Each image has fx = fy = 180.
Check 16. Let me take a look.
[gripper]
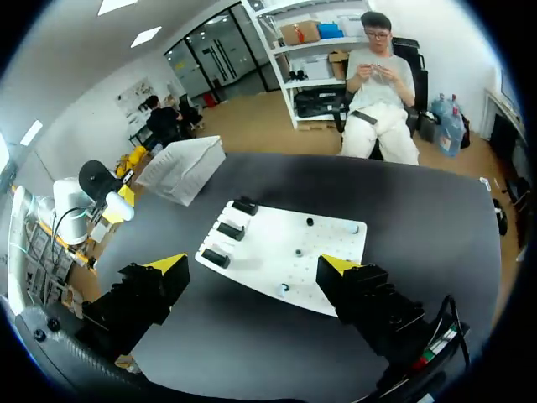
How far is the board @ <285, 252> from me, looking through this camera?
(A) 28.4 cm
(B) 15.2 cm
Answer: A
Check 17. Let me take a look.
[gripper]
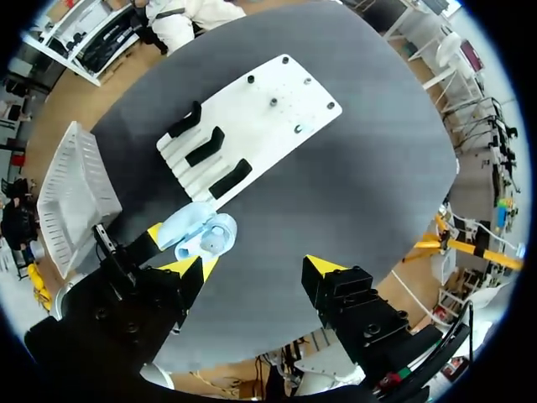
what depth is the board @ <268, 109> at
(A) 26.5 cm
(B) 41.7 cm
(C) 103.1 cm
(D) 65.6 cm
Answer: A
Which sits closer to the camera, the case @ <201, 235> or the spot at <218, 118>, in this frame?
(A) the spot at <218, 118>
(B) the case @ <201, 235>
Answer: B
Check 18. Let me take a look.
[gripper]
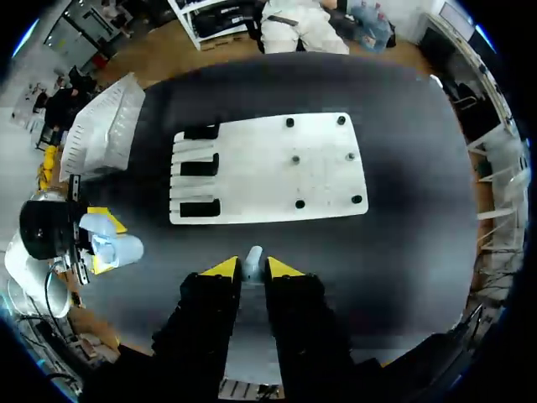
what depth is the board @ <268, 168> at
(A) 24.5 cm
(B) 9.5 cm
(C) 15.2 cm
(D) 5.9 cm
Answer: A
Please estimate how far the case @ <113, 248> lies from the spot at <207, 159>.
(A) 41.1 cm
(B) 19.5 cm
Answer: B
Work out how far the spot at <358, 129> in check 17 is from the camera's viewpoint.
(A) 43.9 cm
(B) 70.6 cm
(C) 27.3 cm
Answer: C
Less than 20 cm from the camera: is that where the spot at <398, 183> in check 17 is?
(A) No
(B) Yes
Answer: A
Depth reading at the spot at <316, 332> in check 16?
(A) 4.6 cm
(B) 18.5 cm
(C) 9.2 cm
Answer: B
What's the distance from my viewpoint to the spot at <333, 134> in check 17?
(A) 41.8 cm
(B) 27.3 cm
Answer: B
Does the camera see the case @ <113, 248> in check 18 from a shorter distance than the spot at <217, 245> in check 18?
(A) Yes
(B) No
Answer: A
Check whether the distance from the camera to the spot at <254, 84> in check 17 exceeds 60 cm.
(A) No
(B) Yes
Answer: A
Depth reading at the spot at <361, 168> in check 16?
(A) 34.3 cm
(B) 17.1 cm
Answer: A
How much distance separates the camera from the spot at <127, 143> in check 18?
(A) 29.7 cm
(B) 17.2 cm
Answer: A
